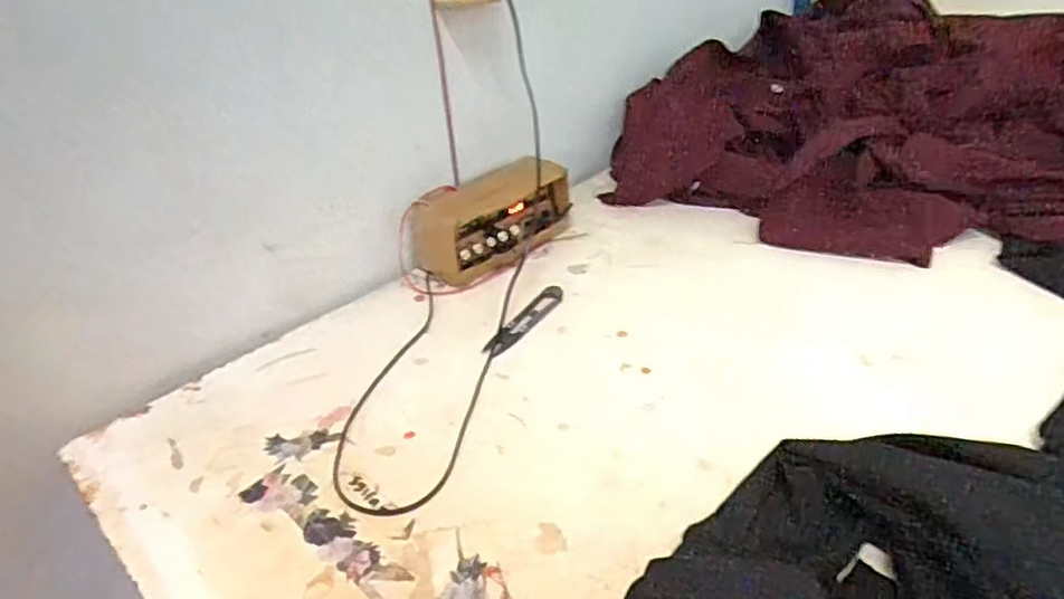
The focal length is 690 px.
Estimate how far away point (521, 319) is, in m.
0.667
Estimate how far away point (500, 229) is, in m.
0.740
